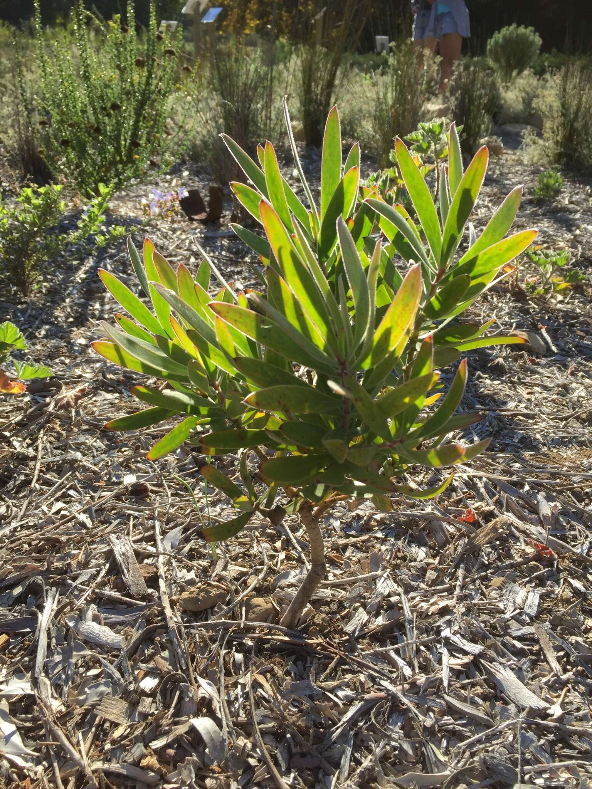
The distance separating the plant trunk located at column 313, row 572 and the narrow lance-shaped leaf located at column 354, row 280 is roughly 303 mm.
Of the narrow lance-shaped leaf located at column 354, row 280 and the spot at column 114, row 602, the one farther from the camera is the spot at column 114, row 602.
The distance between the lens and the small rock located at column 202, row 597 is 844 mm.
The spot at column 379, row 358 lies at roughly 589 mm from the camera.
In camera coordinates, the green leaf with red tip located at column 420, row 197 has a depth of 662 mm.
